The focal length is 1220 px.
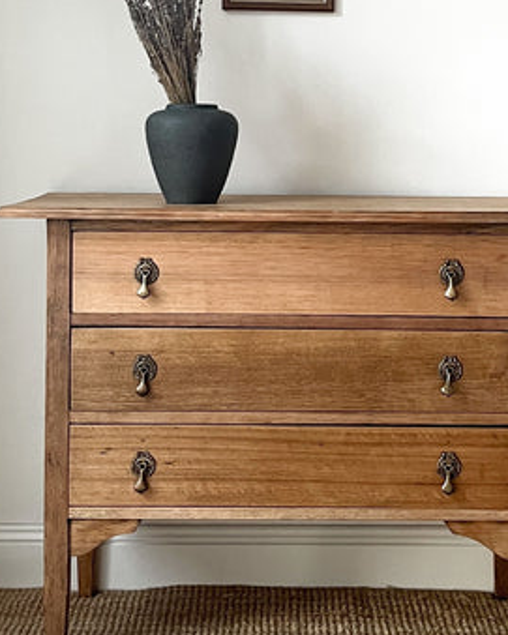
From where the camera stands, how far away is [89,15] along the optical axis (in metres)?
2.81

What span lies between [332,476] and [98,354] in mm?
520

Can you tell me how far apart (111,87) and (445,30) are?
785mm

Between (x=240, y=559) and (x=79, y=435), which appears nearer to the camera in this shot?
(x=79, y=435)

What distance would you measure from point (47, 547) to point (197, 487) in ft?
1.04

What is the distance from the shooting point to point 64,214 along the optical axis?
92.6 inches

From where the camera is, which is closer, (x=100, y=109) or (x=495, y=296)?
(x=495, y=296)

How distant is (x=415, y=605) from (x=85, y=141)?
4.28 feet

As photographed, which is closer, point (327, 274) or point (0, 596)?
point (327, 274)

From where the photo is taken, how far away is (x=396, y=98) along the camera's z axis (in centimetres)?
281

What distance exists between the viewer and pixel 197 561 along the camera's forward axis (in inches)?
116

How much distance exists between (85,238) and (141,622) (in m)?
0.88

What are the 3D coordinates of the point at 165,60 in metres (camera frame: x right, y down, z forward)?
(-0.18, -0.53, 2.49)

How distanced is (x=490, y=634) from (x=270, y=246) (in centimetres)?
98

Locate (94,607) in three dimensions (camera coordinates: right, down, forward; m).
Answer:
(-0.35, 0.65, 2.83)

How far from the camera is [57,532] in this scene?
8.13 feet

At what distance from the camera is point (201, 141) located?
2439mm

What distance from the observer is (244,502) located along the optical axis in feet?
8.08

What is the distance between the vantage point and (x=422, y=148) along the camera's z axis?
282 cm

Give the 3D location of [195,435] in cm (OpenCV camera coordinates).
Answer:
(-11, 23, 244)

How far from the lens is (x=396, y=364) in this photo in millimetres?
2410
